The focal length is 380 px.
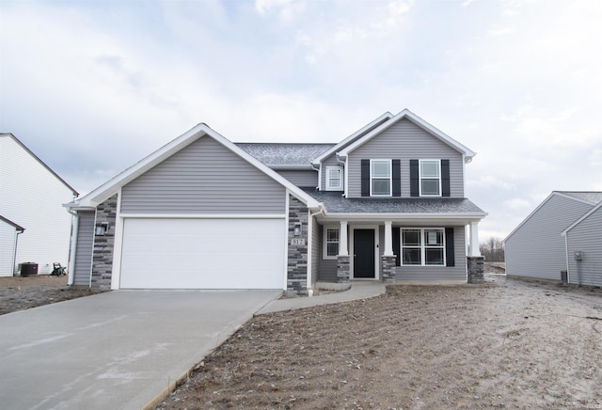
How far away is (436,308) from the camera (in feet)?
27.8

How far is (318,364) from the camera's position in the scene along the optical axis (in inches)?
178

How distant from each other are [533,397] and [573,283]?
16.6m

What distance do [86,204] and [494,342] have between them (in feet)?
35.5

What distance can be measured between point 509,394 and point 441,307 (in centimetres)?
497

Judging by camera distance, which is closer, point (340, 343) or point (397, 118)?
point (340, 343)

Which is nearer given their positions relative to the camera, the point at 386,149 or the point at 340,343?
the point at 340,343

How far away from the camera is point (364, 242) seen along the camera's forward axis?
1492cm

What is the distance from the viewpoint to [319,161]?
1611cm

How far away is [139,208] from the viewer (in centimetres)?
1127

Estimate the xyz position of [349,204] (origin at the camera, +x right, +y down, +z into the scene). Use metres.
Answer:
(1.85, -0.02, 14.42)

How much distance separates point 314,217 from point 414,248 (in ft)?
15.2

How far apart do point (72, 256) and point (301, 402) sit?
10895 mm

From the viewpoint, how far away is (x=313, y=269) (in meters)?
12.8

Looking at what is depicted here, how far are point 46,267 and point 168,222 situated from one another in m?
16.9

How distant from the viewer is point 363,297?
985cm

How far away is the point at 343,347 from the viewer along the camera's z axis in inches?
207

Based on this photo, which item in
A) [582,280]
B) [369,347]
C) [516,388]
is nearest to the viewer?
[516,388]

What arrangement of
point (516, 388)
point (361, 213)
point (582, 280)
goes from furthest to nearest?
point (582, 280) → point (361, 213) → point (516, 388)

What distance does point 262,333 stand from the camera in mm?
5988

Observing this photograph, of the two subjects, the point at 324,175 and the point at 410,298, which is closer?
the point at 410,298

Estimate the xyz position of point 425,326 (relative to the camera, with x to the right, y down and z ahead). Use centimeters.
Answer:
(219, 214, 666)

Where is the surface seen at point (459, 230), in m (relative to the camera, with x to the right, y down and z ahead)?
(6.17, 1.01, 14.74)
